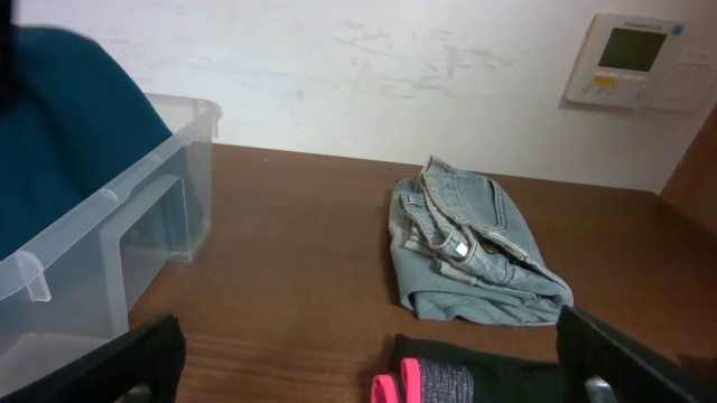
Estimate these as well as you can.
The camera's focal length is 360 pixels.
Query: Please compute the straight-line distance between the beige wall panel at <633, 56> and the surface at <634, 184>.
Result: 23.0 centimetres
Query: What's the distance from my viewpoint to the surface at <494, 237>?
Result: 33.1 centimetres
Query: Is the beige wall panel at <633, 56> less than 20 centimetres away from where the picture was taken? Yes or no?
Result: no
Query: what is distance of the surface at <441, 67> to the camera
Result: 55.1 centimetres
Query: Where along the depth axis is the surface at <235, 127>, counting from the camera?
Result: 60.1 centimetres
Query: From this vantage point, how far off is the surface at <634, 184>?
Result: 63.7 centimetres
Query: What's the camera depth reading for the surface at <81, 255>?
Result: 18.6 centimetres
